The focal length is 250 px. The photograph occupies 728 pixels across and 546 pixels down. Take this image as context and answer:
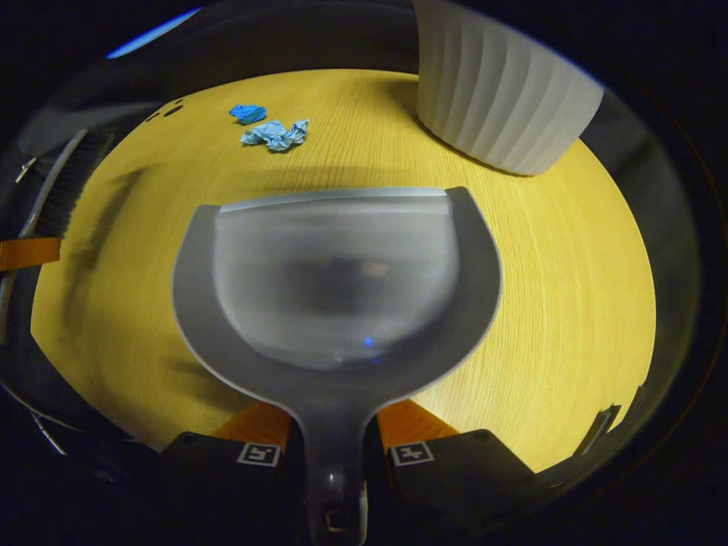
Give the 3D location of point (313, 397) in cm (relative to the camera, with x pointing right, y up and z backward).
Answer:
(-2.4, -7.2, -10.7)

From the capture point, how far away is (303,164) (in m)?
0.20

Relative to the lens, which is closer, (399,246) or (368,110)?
(399,246)

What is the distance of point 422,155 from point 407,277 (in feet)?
0.48

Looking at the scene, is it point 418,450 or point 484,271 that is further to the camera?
point 484,271

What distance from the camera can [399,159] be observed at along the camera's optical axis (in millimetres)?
202

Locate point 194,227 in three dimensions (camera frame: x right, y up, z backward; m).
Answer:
(-0.122, 0.039, -0.143)

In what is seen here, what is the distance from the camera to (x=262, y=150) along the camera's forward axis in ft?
0.68

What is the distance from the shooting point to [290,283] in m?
0.15

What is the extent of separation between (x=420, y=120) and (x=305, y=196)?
0.18 meters

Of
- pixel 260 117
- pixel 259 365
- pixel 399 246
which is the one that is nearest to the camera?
pixel 259 365

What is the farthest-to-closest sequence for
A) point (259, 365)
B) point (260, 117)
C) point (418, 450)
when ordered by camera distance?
point (260, 117) > point (259, 365) > point (418, 450)

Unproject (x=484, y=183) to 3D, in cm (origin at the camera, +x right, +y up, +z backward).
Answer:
(11.7, 9.4, -19.6)

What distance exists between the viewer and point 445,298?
150mm

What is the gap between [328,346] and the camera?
14.1cm

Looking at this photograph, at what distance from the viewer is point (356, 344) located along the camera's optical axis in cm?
14.2

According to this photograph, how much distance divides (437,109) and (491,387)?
27.3 cm

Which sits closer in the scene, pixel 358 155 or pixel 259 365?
pixel 259 365

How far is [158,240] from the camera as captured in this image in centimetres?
16.5

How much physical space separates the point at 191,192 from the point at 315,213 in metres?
0.14

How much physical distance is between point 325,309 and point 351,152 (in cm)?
16.7

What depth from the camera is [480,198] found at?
0.19 metres

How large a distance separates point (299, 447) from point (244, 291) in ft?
0.39
